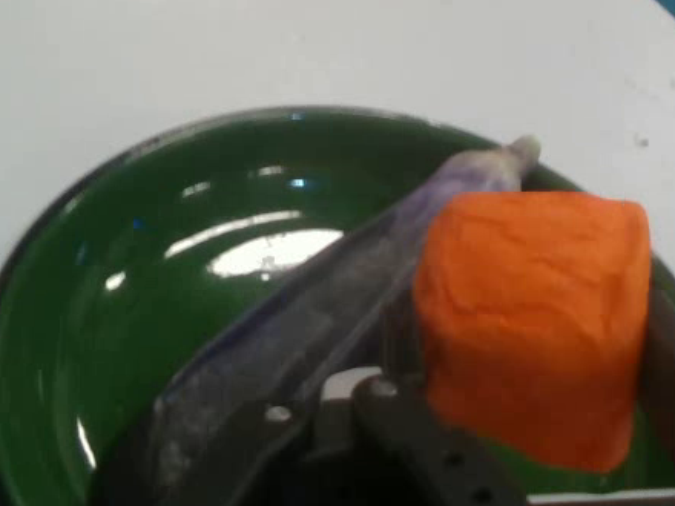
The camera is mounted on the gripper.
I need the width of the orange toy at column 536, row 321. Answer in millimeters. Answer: about 41 millimeters
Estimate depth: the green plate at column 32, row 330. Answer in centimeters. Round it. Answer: about 28 centimeters
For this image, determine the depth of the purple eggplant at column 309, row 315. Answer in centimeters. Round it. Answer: about 27 centimeters
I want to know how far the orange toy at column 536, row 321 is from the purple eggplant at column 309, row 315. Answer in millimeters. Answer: about 117 millimeters
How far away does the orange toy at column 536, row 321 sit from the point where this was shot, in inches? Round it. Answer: about 6 inches
